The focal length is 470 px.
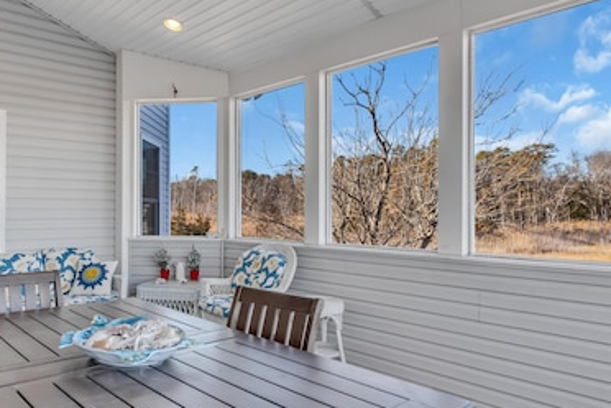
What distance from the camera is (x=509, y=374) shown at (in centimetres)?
326

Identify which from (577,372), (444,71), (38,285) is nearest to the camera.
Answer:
(38,285)

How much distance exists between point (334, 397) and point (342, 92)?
343cm

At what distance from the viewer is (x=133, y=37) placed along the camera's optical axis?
4.82m

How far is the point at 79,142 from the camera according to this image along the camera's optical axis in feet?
16.5

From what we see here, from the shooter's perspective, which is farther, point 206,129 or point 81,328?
point 206,129

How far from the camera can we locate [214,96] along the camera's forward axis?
208 inches

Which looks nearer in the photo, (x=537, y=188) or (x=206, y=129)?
(x=537, y=188)

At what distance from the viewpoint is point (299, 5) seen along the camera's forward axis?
403 centimetres

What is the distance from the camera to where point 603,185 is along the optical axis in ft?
10.3

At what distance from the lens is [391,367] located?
385 cm

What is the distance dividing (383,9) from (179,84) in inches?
94.8

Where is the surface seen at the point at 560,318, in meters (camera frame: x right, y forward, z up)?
(1.52, 3.10, -0.70)

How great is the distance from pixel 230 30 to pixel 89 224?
2617 mm

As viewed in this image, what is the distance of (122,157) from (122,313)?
3.13 m

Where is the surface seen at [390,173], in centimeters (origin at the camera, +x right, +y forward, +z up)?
(69, 419, 25)

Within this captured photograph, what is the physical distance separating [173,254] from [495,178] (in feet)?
10.7

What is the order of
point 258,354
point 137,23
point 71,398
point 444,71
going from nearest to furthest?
point 71,398, point 258,354, point 444,71, point 137,23

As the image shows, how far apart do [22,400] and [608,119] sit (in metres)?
3.37

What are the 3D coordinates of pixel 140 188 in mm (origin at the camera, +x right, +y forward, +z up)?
(-1896, 5214, 176)

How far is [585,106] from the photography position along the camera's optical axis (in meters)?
3.20

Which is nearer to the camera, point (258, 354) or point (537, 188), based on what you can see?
point (258, 354)

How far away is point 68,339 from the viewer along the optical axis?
1.79 meters
